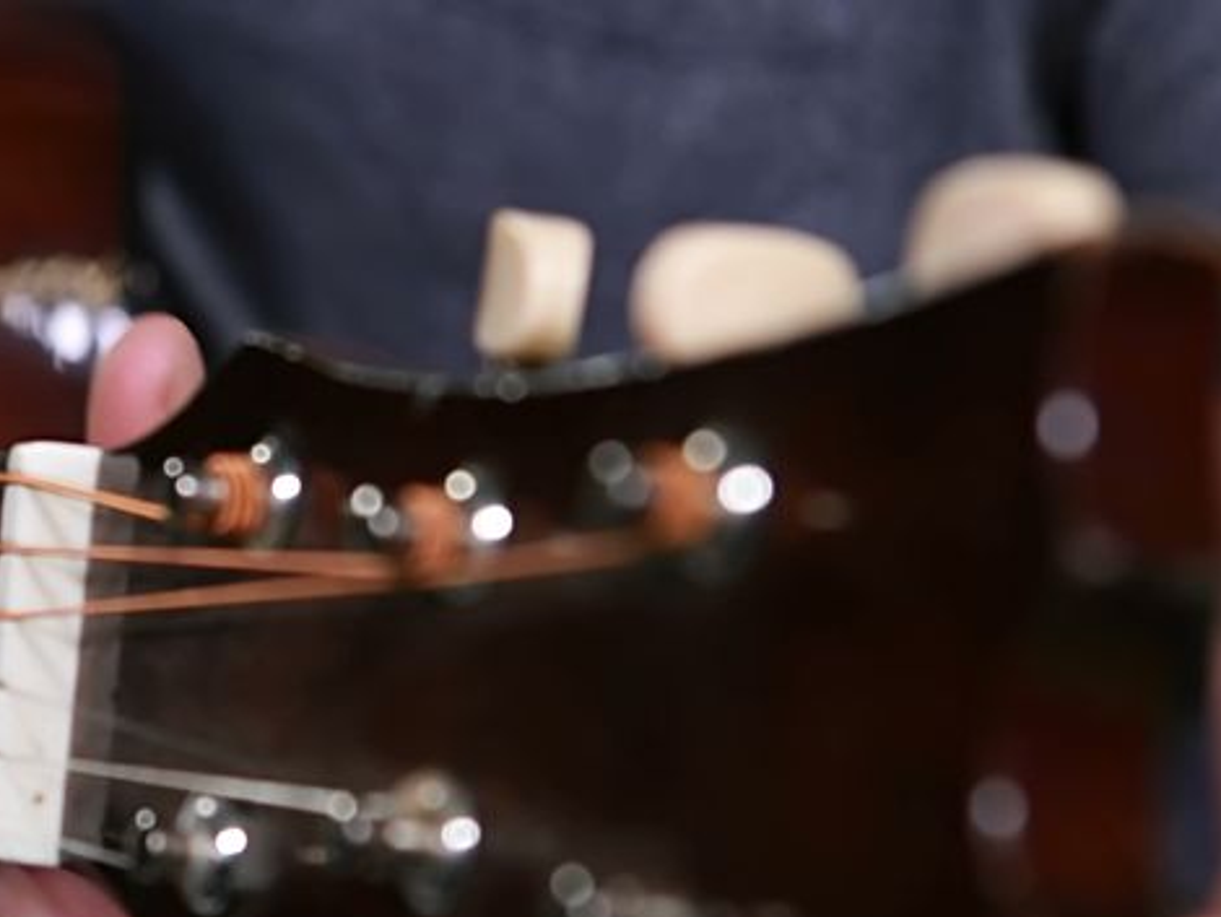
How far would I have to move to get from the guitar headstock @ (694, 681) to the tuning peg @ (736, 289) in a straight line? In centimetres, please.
3.0 centimeters
